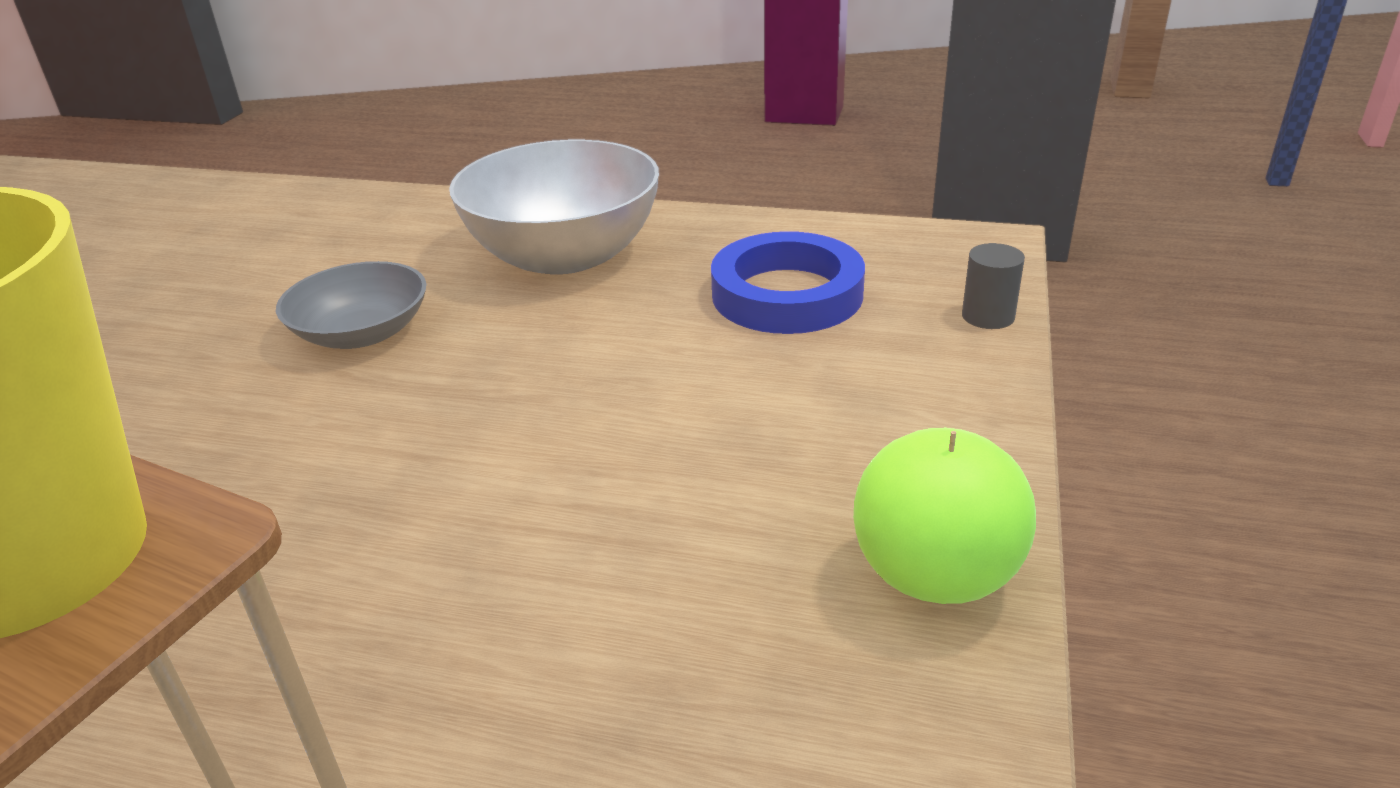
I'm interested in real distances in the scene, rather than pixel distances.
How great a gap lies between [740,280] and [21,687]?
1.740 ft

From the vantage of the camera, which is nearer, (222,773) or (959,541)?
(222,773)

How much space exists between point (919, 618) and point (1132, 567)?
3.760ft

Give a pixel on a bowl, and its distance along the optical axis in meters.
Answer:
(557,195), 0.842 meters

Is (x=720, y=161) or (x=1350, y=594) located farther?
(x=720, y=161)

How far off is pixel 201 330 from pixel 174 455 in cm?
15.4

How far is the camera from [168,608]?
0.253m

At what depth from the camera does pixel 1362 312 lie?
203.5cm

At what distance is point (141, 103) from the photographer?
3.269 m

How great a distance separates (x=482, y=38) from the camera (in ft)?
11.216

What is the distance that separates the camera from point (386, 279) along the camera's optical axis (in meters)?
0.743

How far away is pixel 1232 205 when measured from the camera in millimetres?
2463

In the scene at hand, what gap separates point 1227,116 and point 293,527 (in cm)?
310.8

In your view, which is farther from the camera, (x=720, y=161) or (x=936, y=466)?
(x=720, y=161)

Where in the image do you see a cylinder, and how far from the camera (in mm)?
[992,285], 669 mm

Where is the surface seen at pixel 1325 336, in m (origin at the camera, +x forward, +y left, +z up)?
(1.969, -1.220, 0.112)

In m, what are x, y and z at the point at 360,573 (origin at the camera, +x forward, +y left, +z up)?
(0.518, 0.174, -0.092)

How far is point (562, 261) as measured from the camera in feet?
2.420

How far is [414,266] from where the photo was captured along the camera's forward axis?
0.799 meters
